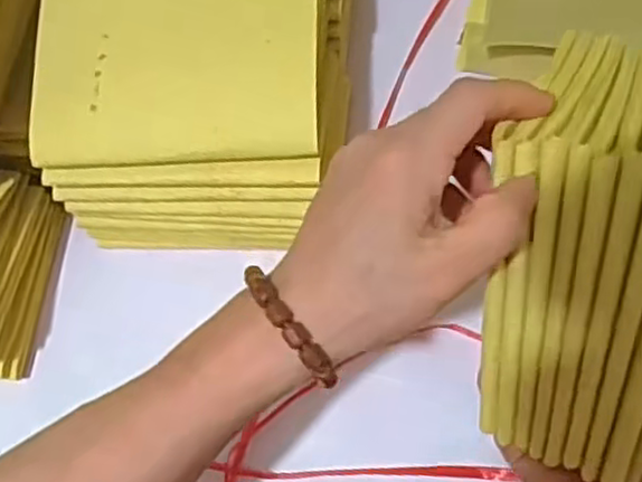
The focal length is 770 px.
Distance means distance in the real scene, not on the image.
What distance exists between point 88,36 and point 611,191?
0.30 metres

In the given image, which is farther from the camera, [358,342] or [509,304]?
[509,304]

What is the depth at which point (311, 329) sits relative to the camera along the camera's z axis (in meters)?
0.27

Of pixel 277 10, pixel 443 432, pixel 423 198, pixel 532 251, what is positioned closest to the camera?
pixel 423 198

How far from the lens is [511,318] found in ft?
1.05

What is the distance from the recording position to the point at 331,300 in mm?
265

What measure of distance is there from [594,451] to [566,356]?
0.05 metres

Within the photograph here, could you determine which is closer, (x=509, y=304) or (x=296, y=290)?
(x=296, y=290)

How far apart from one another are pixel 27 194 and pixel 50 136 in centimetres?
7.4

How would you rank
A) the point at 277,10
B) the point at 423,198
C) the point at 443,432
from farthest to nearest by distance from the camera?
the point at 443,432 → the point at 277,10 → the point at 423,198

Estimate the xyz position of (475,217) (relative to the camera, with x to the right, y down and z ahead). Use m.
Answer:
(0.053, -0.008, 0.261)

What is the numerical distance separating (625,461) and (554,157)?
0.15m

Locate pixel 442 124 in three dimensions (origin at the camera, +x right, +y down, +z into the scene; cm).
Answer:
(4.2, -4.0, 26.3)

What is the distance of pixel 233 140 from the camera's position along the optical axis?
0.42m

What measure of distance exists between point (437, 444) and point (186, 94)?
257 millimetres

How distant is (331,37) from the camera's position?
1.558 ft

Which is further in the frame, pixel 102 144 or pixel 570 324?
pixel 102 144

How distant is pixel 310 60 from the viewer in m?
0.41

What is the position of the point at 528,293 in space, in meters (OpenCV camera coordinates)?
(0.084, 0.021, 0.308)

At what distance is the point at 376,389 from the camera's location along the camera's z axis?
48.0 centimetres

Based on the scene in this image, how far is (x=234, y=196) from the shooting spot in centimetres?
44.1

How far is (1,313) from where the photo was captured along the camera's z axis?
471 millimetres

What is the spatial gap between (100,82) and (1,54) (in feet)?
0.20
